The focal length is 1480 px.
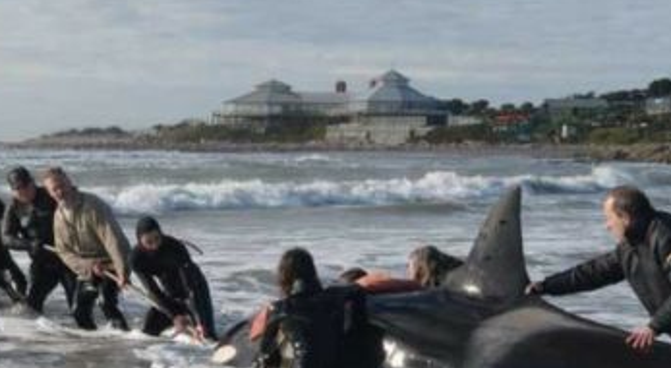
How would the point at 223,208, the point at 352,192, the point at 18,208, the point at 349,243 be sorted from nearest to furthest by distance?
the point at 18,208 → the point at 349,243 → the point at 223,208 → the point at 352,192

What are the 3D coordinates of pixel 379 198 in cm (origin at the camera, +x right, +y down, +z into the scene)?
(136, 45, 4608)

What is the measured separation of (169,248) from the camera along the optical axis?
529 inches

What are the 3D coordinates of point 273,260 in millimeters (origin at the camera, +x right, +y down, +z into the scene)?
(-910, 1124, 21727)

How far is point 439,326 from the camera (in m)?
10.7

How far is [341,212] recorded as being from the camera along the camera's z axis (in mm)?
36473

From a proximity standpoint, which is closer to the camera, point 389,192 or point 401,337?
point 401,337

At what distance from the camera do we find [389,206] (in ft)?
124

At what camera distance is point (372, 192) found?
1867 inches

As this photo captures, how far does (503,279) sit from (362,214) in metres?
24.4

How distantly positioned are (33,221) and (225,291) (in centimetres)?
338

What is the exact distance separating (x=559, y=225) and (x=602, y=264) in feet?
69.1

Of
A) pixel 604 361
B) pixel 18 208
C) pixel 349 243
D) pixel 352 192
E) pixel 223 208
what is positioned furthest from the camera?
pixel 352 192

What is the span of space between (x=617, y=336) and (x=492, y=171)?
6778cm

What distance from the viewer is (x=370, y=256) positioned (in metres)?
22.3

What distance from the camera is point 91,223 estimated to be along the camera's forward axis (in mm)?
13989

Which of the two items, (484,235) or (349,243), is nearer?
(484,235)

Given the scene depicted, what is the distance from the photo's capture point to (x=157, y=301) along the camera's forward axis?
43.8ft

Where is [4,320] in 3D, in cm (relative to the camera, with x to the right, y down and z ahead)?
(-329, 136, 1448)

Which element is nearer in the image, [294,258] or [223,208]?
[294,258]

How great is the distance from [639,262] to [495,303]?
41.6 inches

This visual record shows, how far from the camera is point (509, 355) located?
1039 cm

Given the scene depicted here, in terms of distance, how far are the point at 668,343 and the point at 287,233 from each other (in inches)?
706
